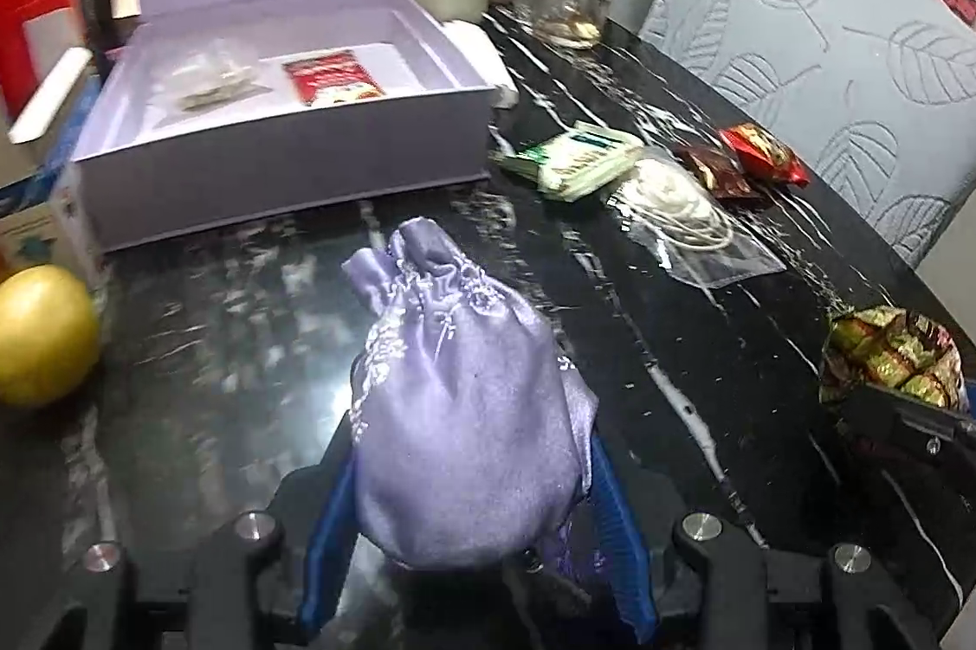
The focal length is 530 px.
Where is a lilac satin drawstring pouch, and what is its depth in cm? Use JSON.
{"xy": [472, 419], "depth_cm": 9.4}
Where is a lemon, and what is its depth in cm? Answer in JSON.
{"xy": [39, 329], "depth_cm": 14.8}
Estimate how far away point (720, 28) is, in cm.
47.3
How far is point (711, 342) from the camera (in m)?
0.229
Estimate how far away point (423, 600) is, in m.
0.145
